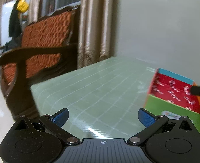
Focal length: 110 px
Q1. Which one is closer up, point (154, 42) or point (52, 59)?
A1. Point (154, 42).

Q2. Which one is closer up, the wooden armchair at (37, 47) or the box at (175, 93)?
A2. The box.

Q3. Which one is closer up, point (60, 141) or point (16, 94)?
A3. Point (60, 141).

